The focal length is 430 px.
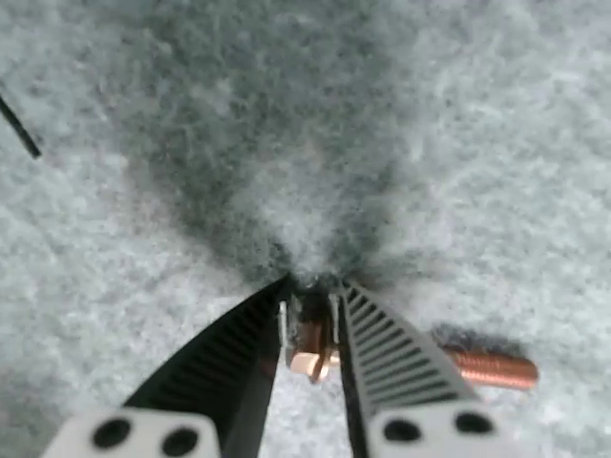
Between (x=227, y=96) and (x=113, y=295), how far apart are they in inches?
2.43

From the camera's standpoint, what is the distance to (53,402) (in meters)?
0.131

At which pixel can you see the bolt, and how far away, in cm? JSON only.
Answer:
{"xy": [478, 366], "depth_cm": 12.3}

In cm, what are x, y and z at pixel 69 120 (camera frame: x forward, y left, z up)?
(10.0, 5.4, 2.6)

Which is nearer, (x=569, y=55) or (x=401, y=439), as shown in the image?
(x=401, y=439)

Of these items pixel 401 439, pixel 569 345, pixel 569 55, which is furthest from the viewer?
pixel 569 345

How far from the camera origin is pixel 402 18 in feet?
0.306

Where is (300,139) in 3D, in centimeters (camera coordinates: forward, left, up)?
(10.3, 0.1, 2.2)

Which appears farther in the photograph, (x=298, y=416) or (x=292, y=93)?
(x=298, y=416)

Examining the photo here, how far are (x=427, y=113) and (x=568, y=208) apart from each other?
0.045m

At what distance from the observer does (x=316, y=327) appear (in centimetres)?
11.7

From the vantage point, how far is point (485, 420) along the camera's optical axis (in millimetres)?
74

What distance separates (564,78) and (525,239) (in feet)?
0.130

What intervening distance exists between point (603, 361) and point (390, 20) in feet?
0.377

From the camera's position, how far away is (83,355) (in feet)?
0.408

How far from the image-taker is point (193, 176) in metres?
0.106

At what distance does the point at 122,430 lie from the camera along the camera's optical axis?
75mm

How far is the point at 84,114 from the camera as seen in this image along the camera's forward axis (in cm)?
10.0
